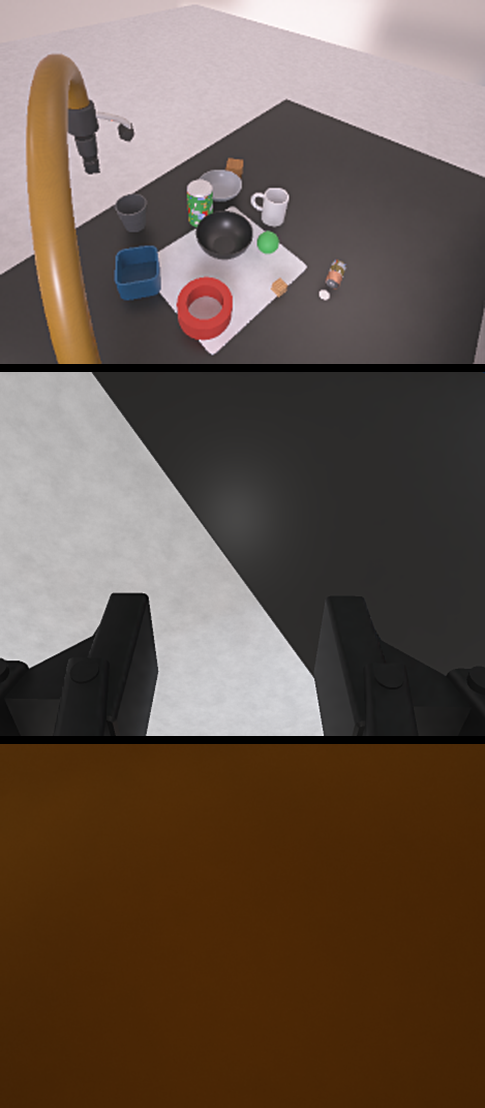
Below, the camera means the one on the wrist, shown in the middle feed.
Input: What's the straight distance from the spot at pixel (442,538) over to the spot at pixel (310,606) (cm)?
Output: Roughly 11.8 centimeters.
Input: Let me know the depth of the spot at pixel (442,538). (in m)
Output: Depth: 0.347 meters.
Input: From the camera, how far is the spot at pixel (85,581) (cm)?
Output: Roughly 148.0 centimeters from the viewpoint.
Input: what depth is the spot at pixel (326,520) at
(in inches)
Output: It's about 13.2 inches away.
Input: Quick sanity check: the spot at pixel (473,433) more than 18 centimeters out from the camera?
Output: Yes.
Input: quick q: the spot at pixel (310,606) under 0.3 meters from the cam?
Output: No.
